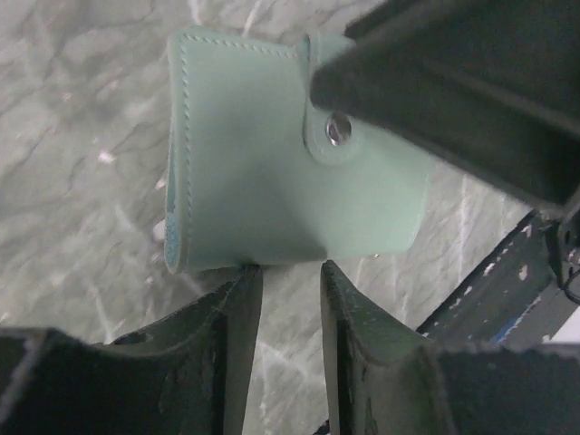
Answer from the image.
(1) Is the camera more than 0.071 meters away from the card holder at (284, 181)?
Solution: Yep.
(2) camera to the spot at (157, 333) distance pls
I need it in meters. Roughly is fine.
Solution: 0.08
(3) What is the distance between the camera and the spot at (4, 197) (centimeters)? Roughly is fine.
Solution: 11
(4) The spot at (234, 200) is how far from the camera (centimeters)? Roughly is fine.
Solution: 12
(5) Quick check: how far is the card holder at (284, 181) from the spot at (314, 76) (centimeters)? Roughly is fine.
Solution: 3
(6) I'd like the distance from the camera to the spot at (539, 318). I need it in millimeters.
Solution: 281
